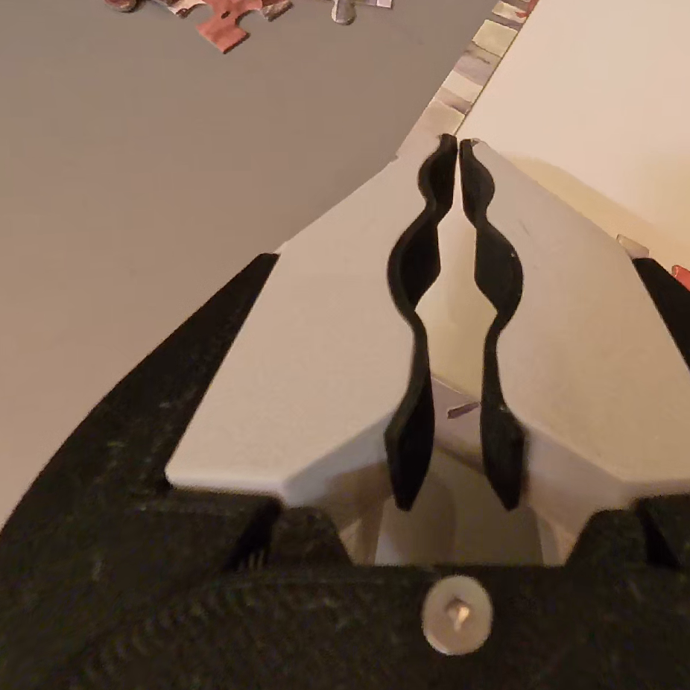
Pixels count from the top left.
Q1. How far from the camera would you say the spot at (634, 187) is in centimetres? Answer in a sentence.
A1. Its depth is about 18.0 cm.

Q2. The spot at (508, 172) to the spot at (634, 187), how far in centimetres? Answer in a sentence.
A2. My estimate is 9.6 cm.

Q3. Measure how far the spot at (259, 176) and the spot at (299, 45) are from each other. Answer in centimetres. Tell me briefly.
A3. approx 5.2 cm

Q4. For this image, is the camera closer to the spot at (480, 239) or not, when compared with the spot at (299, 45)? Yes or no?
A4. yes

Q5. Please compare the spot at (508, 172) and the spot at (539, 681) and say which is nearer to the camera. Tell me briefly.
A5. The spot at (539, 681).

